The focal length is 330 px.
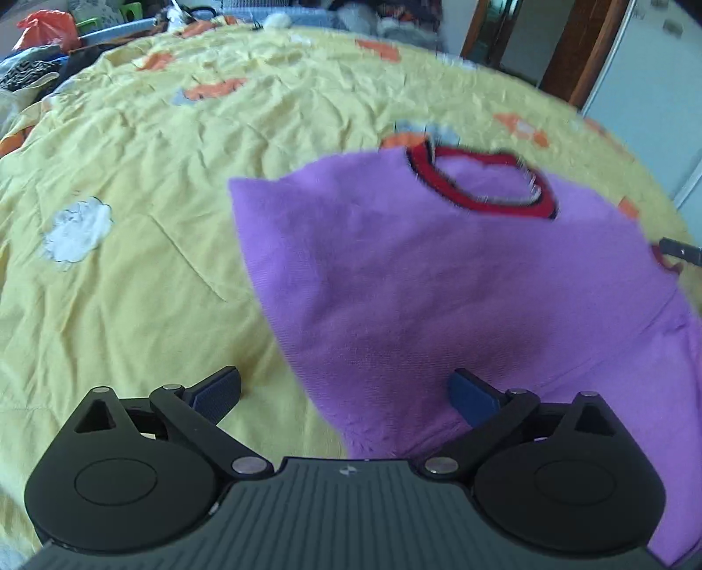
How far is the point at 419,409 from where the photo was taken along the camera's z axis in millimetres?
149

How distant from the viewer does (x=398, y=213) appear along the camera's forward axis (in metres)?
0.230

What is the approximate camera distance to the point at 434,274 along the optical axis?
7.83 inches

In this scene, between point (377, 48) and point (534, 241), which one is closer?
point (534, 241)

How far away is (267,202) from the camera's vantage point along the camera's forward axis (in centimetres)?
19.1

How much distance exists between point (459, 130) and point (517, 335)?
277mm

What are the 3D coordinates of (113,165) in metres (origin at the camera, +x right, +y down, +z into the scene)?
(-0.214, -0.118, 0.227)

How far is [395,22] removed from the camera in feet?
4.723

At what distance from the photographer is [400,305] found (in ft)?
0.590

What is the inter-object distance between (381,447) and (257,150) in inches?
9.73

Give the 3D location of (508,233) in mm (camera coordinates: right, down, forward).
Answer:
(130, -49, 239)

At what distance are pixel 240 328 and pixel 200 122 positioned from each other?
0.771 feet

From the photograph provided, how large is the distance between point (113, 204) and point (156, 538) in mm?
252

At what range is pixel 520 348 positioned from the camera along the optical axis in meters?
0.181

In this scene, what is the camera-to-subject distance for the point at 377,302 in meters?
0.178

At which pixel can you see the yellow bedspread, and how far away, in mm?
[145,285], 172 mm

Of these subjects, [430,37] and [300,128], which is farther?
[430,37]

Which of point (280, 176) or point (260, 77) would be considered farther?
point (260, 77)
